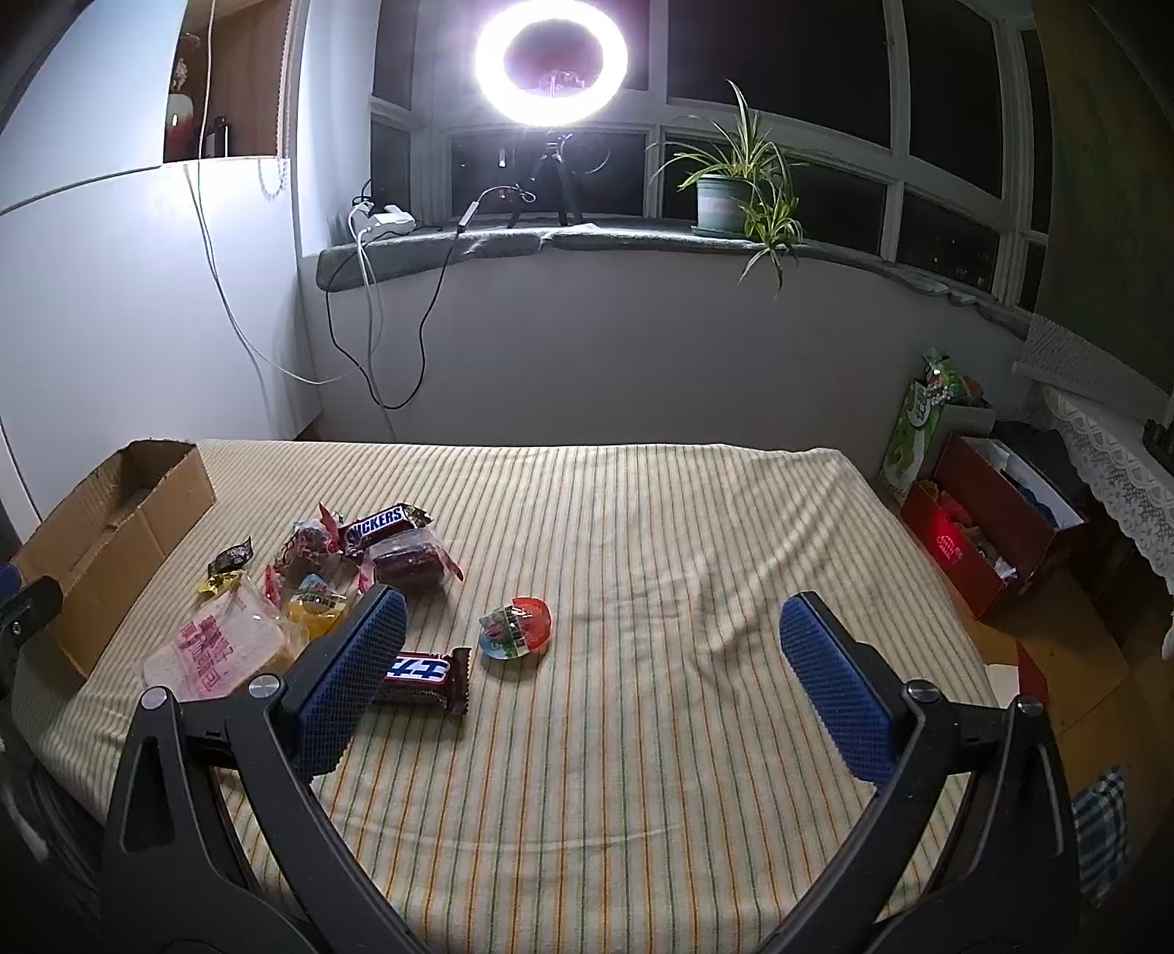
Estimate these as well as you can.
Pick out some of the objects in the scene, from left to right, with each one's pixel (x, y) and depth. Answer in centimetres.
- brown packaged snack: [312, 544]; 27.1 cm
- chocolate bar: [356, 536]; 30.4 cm
- white power strip: [395, 221]; 70.4 cm
- brown packaged snack: [416, 559]; 27.0 cm
- chocolate bar: [436, 680]; 20.6 cm
- potted spider plant: [744, 183]; 60.2 cm
- cardboard box: [921, 432]; 70.9 cm

